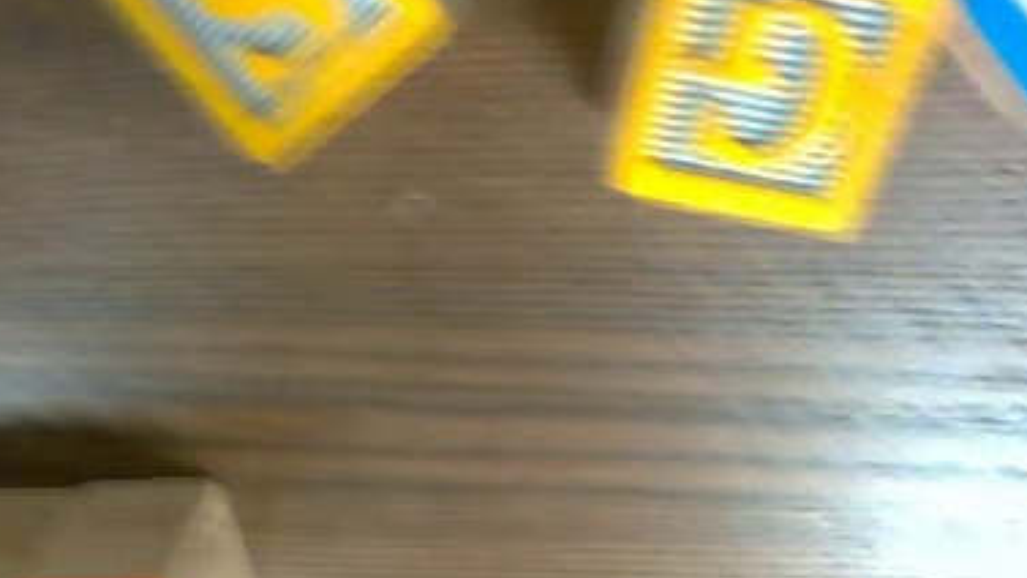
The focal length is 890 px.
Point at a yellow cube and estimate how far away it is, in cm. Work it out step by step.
Location: (788, 34)
Edge pixels: (634, 53), (909, 108)
Size in pixels = sqrt((909 - 634)**2 + (108 - 53)**2) = 280 px
Real size ~ 3.3 cm
Distance from the camera = focal length * real size / size in pixels = 890 * 3.3 / 280 = 10.5 cm
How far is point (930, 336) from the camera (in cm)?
15.1
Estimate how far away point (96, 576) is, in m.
0.165
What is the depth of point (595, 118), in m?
0.136
